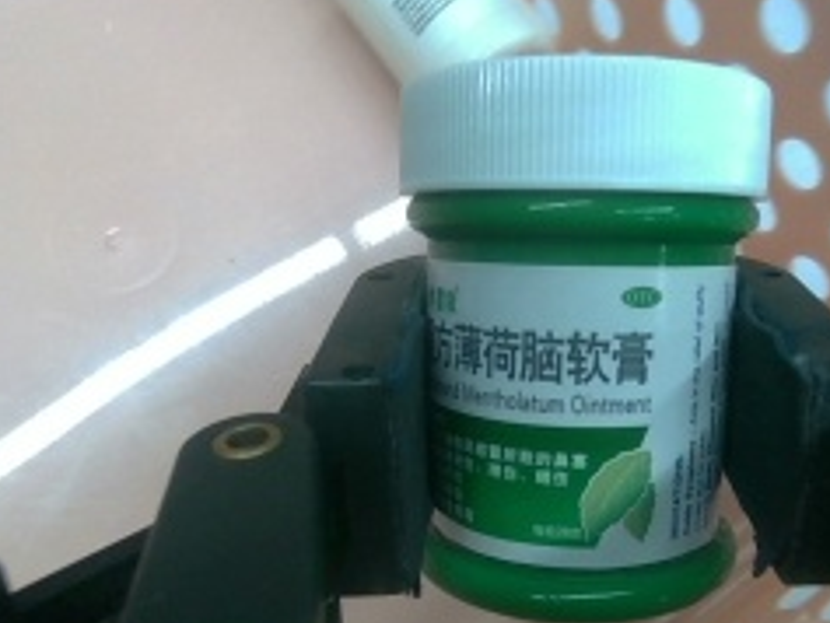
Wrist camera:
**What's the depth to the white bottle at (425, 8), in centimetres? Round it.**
14 centimetres

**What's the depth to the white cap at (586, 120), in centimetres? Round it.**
8 centimetres

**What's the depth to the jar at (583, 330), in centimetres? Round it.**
9 centimetres

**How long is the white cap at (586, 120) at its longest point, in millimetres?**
44 millimetres

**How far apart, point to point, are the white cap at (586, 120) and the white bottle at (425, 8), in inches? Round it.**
3 inches

